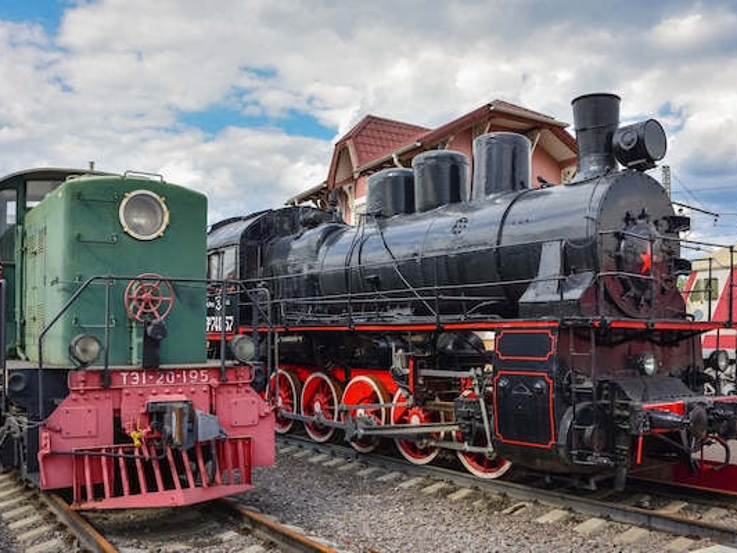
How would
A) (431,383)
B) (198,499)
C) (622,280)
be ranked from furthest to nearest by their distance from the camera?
1. (431,383)
2. (622,280)
3. (198,499)

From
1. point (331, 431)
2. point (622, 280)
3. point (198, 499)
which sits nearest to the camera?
point (198, 499)

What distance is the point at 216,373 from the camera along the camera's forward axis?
6.89 metres

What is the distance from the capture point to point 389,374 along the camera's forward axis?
9.29 m

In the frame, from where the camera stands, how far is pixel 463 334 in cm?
823

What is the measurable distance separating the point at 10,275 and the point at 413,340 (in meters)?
5.03

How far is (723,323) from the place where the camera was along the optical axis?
7944 mm

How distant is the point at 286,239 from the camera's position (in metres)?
12.1

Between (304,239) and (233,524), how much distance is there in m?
5.89

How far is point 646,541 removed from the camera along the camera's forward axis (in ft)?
20.1

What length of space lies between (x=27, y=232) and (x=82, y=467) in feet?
11.8

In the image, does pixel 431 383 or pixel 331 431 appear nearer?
pixel 431 383

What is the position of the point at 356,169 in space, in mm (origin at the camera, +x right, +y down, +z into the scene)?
(-384, -3469, 23419)

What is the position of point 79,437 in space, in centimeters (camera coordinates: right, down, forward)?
(-243, 135, 603)

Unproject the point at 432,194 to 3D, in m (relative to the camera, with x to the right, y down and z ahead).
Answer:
(0.90, -1.14, 10.03)

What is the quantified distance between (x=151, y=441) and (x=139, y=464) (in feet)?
0.80

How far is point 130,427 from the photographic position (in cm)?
623

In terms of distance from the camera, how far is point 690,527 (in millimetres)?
6149

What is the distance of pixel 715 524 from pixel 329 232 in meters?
6.93

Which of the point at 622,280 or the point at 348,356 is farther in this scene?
the point at 348,356

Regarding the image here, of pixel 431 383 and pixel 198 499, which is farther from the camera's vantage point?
pixel 431 383

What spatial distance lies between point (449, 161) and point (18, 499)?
6677mm

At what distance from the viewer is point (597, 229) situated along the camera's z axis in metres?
7.23
